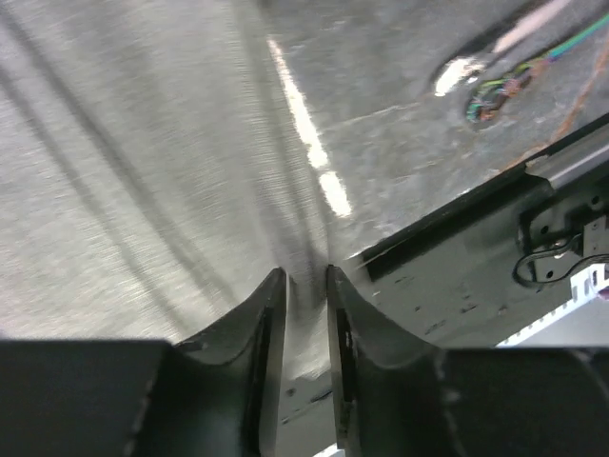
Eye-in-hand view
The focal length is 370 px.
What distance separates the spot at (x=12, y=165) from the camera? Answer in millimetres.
146 mm

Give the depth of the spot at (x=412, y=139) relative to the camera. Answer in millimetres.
195 mm

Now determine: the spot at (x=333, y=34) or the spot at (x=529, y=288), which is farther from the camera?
the spot at (x=529, y=288)

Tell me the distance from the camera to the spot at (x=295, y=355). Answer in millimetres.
221 mm

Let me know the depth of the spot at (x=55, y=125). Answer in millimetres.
144 mm

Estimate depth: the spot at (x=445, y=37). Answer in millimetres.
178 mm

